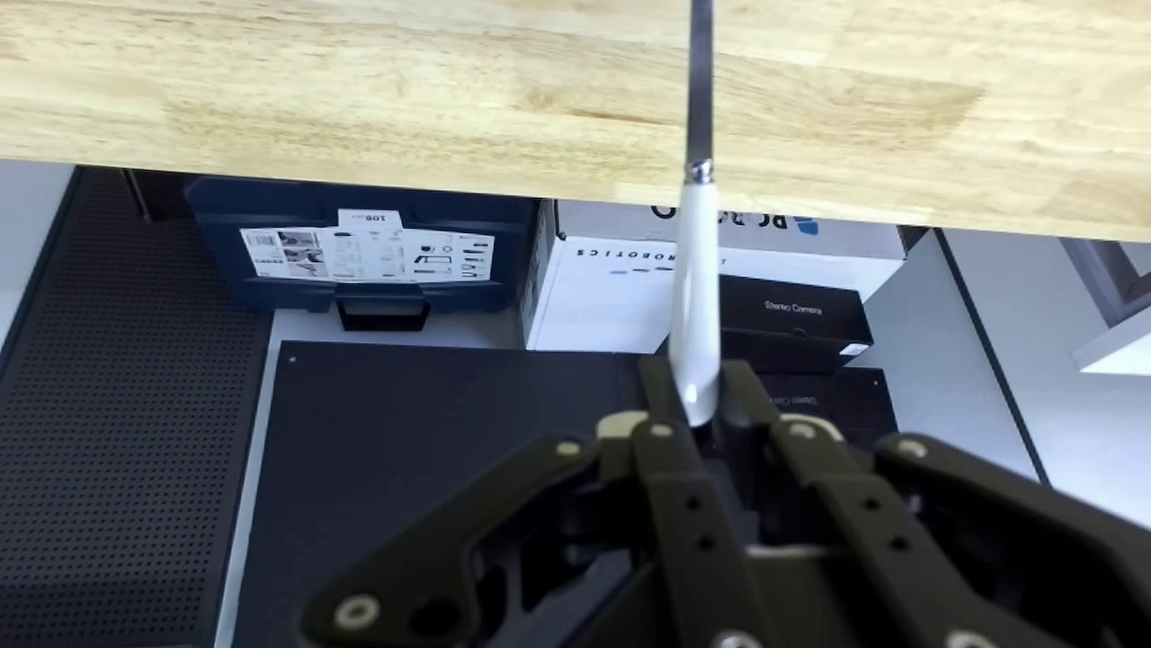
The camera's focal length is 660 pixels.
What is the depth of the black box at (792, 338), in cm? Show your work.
Physical size ~ 11.2 cm
Opposite edges: (789, 372), (799, 285)
Size in pixels = sqrt((799 - 789)**2 + (372 - 285)**2) = 88 px
Depth = focal length * physical size / size in pixels = 660 * 11.2 / 88 = 84.0 cm
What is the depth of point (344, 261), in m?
0.822
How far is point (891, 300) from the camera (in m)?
1.175
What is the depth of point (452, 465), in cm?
82.6
